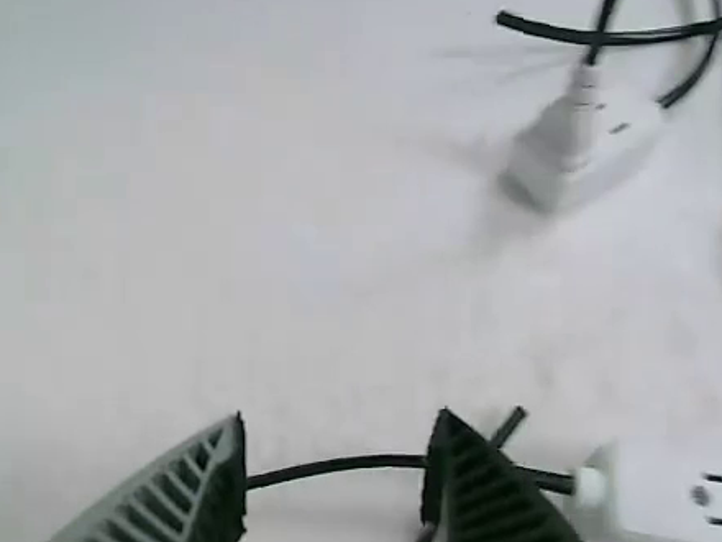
Prompt: Planning a pinch grasp on the white plug at pixel (594, 135): how wide is it, in cm? Answer in a sentence.
Response: Measured across, the white plug at pixel (594, 135) comes to 5.7 centimeters.

Prompt: How far from the camera would you say the white plug at pixel (594, 135) is, in cm? Answer in a sentence.
Response: Along the camera's viewing axis, the white plug at pixel (594, 135) is 27.8 centimeters out.

